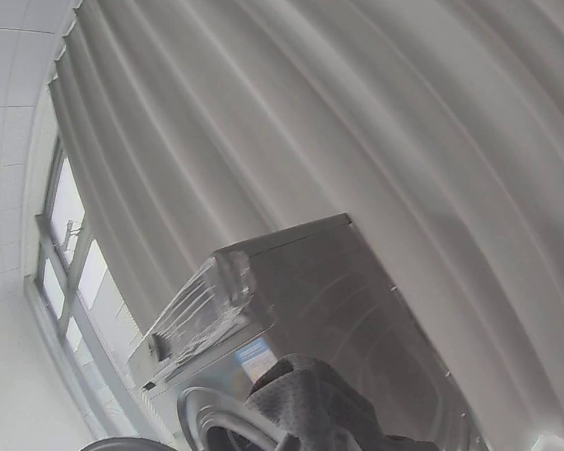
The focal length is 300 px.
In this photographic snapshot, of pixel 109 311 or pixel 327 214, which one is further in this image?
pixel 109 311

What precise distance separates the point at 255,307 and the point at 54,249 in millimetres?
3262

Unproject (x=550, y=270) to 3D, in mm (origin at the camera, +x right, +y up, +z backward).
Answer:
(590, -84, -512)

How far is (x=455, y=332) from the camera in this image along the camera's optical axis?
60.6 cm

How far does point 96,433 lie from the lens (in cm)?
292.0

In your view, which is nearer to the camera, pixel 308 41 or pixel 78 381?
pixel 308 41

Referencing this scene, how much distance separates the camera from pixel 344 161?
0.725 m

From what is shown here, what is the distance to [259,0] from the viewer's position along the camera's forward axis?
81.2cm

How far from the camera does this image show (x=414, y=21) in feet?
1.887

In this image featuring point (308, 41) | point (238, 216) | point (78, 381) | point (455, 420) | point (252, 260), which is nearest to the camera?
point (252, 260)

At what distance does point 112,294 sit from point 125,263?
1137mm

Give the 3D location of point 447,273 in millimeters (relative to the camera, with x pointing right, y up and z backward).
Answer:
(388, -106, -646)

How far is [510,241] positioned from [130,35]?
1.633 m

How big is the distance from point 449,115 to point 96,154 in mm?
1531

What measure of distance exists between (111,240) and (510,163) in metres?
1.603

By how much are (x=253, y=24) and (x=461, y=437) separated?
1.207m

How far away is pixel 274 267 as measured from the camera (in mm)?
449

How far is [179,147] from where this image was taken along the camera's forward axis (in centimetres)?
108.5

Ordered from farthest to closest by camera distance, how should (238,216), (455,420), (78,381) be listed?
(78,381)
(238,216)
(455,420)

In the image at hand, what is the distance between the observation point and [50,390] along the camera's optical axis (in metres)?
2.955

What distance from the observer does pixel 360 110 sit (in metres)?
0.695

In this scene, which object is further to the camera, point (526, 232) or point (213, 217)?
point (213, 217)

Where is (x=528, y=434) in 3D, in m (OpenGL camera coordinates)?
(0.630, -0.529, -0.511)
